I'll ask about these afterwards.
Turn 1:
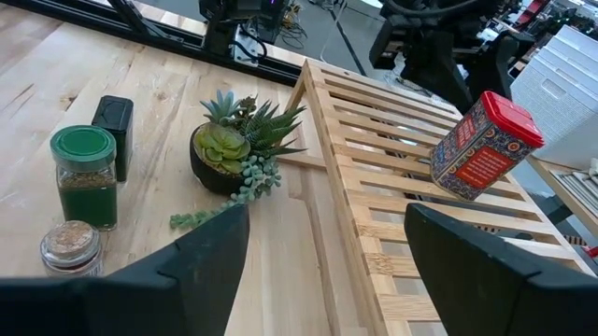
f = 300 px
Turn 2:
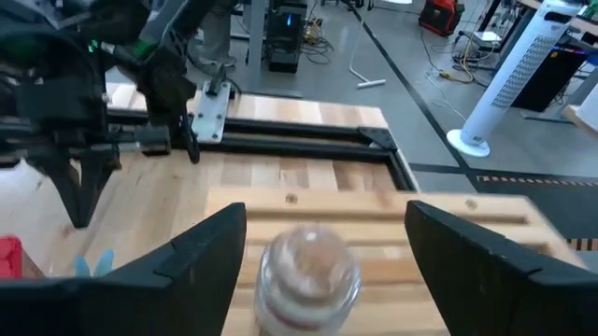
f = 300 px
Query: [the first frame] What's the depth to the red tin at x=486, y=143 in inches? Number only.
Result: 9.5
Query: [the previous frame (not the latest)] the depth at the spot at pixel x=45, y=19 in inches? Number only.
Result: 20.0
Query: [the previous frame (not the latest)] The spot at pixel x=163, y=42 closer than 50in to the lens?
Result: Yes.
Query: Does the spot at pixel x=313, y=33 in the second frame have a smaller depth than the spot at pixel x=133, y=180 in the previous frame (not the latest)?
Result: No.
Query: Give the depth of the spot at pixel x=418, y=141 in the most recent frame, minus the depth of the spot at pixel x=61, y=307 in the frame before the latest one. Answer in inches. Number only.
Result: 77.8
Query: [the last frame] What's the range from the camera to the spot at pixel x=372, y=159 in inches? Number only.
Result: 20.0
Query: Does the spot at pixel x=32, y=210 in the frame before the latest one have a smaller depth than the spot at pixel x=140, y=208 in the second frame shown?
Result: Yes.
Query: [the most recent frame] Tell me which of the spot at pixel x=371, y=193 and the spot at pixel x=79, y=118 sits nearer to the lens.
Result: spot at pixel x=371, y=193
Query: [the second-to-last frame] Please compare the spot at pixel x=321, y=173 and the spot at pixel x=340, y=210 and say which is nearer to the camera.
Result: spot at pixel x=340, y=210
